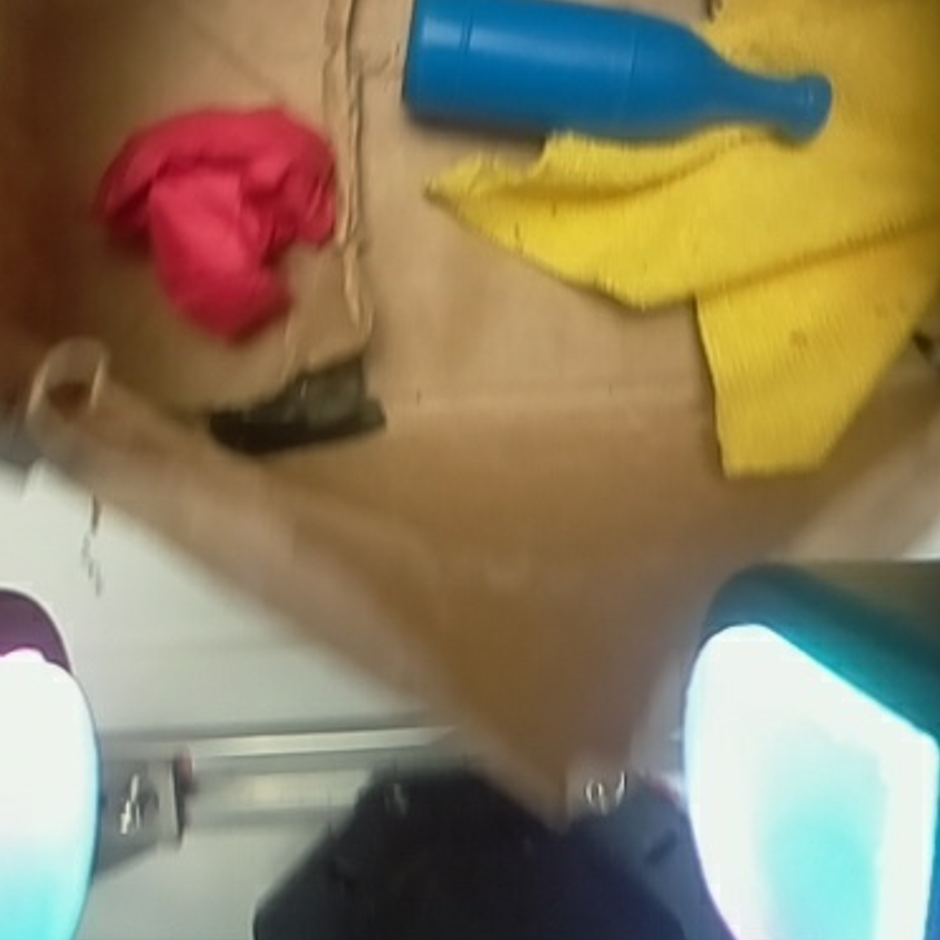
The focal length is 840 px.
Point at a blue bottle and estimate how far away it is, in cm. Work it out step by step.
Location: (516, 61)
Endpoints: (611, 137), (627, 11)
Apparent span = sqrt((627 - 611)^2 + (137 - 11)^2) = 127 px
Physical span ≈ 3.3 cm
Depth = focal length * physical span / apparent span = 840 * 3.3 / 127 = 21.8 cm
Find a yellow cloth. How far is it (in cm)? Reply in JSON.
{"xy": [814, 251], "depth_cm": 23.1}
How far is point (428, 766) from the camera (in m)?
0.225
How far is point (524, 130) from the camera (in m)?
0.246
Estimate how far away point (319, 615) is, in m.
0.137
